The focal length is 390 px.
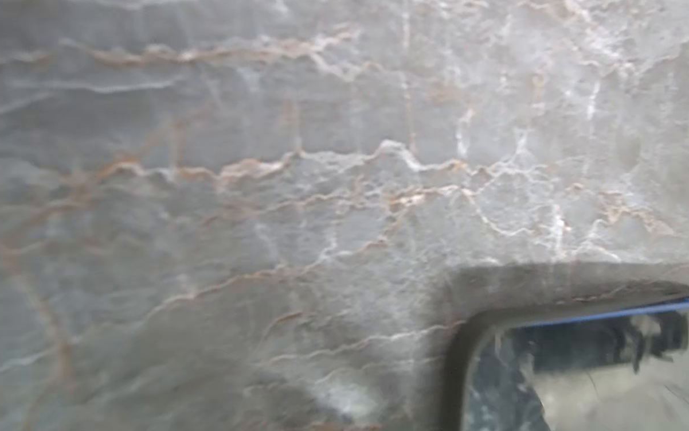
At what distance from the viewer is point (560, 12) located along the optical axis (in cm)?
11.4

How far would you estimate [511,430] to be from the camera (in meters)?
0.095

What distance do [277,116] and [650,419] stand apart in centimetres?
15.5

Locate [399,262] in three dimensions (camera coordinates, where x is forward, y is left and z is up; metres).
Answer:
(0.097, -0.015, -0.011)

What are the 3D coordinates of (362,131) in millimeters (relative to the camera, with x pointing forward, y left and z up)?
(93, -5, 18)

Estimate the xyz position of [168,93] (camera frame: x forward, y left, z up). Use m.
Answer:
(0.080, 0.032, 0.021)

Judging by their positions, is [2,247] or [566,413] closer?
[2,247]

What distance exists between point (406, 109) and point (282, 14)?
0.033 m

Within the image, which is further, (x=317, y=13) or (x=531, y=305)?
(x=531, y=305)

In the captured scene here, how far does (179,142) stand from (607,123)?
130mm

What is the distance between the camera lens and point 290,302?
0.088 m

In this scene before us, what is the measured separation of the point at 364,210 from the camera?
9.4 cm

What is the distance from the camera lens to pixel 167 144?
0.080m

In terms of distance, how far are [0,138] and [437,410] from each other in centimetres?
10.7

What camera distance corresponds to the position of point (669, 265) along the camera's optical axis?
13.9 cm

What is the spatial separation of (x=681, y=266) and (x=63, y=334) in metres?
0.203

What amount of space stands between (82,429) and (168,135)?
0.053m

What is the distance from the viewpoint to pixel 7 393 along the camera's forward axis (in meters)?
0.073

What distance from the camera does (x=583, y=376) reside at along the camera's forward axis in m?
0.103

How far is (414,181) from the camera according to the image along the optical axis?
0.098 m
